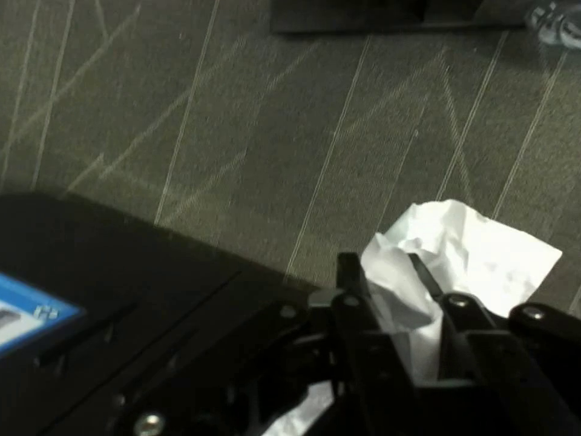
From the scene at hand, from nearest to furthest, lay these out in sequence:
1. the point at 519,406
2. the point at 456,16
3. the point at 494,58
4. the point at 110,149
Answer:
the point at 519,406 → the point at 456,16 → the point at 494,58 → the point at 110,149

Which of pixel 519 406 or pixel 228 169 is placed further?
pixel 228 169

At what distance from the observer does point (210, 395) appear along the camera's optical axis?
9.0 centimetres

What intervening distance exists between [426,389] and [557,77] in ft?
2.847

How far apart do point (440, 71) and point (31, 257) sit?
739 mm

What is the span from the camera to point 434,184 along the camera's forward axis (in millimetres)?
846

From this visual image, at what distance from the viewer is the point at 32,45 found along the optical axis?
976 millimetres

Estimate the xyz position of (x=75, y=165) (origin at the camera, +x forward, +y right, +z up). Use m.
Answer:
(0.995, -0.476, 0.116)

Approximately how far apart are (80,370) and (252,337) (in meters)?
0.385

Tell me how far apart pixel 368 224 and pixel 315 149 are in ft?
0.598

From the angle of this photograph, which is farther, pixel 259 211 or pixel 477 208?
pixel 259 211

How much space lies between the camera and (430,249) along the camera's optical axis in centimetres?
16.9

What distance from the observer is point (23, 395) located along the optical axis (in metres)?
0.372

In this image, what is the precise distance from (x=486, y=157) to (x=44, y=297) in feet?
2.447

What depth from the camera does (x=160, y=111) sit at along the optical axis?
0.937m

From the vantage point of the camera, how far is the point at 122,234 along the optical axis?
80.8 centimetres

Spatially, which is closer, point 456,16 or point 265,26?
point 456,16

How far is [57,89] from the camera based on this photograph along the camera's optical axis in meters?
0.979

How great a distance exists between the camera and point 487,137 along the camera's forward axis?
81.7 cm

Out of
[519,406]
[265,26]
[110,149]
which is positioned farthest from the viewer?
[110,149]

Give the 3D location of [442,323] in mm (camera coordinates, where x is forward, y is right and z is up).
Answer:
(124, 43, -30)

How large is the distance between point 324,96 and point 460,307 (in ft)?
2.581

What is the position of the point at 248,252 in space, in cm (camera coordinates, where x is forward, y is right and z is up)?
(93.9, -8.9, -7.4)
